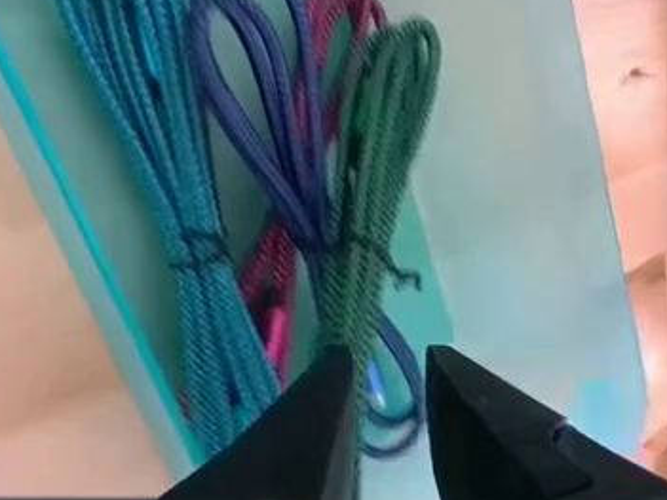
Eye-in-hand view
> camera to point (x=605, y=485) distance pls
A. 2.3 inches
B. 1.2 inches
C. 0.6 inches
A.
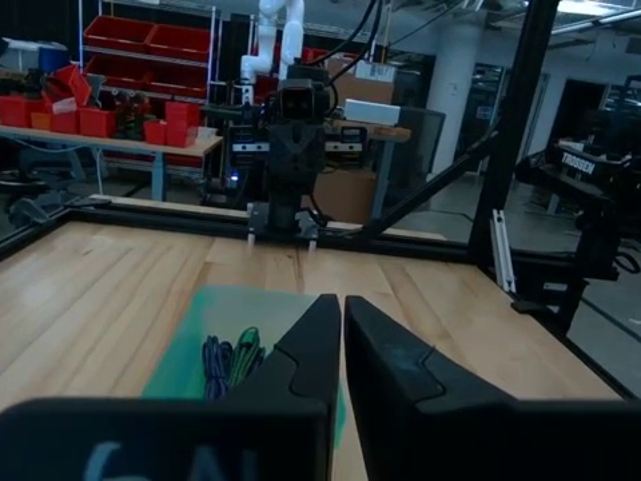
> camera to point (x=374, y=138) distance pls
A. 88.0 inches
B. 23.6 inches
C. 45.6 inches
A.
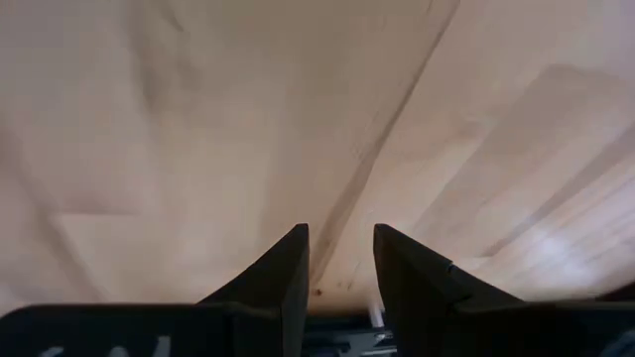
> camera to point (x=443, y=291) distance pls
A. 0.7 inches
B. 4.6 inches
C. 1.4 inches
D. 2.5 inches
D.
